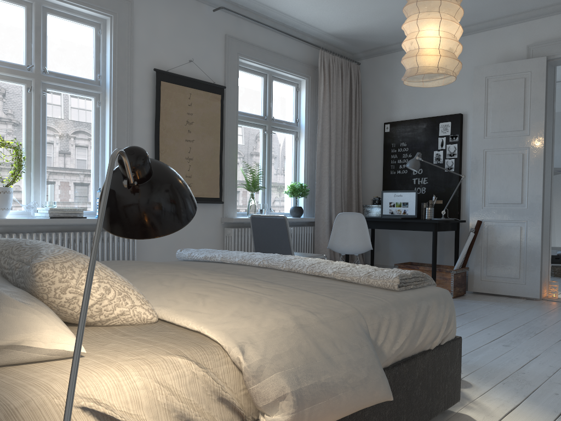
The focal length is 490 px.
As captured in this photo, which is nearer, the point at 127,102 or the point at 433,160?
the point at 127,102

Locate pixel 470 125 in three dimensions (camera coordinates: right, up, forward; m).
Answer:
(2.04, 1.01, 5.22)

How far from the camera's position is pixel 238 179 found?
5073mm

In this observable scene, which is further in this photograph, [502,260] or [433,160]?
[433,160]

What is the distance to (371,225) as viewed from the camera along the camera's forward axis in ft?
17.1

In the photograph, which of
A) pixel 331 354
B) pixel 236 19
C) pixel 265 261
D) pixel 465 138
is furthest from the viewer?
pixel 465 138

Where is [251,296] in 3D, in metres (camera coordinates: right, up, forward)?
(-0.09, -0.24, 1.50)

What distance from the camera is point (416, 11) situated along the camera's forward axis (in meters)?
2.69

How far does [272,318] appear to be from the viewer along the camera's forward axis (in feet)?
4.36

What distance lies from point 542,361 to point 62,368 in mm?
2708

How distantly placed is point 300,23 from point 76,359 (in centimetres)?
519

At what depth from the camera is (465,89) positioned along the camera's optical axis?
526 centimetres

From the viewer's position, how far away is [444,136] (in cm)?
536

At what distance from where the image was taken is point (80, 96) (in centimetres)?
383

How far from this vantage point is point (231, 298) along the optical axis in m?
1.45

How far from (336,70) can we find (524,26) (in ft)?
6.49

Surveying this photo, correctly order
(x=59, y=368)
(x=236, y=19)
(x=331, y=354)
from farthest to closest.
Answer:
(x=236, y=19) → (x=331, y=354) → (x=59, y=368)

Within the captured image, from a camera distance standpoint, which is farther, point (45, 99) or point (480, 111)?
point (480, 111)

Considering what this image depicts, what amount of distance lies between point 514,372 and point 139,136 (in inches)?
127

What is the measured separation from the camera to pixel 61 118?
3730 mm

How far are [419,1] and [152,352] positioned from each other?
2397mm

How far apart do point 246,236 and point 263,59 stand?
6.14 feet

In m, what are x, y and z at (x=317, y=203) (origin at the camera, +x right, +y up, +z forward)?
(0.42, 0.18, 5.52)
